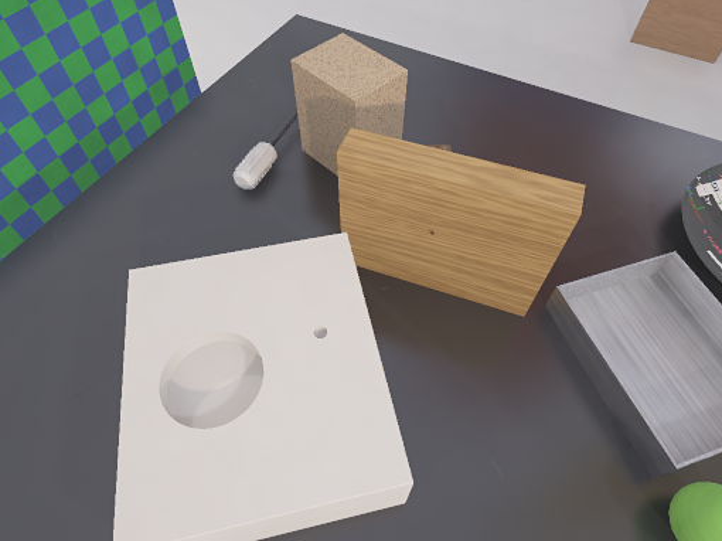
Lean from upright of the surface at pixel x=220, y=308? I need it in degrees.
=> 90
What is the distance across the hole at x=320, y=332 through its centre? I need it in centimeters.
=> 0.8
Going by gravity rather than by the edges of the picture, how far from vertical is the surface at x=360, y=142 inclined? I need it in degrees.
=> 90
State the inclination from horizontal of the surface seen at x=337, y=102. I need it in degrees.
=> 90
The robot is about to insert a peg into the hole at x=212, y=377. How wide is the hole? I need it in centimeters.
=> 5.5
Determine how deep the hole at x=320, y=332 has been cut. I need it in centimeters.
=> 0.4
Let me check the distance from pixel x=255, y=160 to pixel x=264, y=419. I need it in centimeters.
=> 23.2
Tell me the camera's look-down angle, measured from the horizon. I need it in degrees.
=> 55
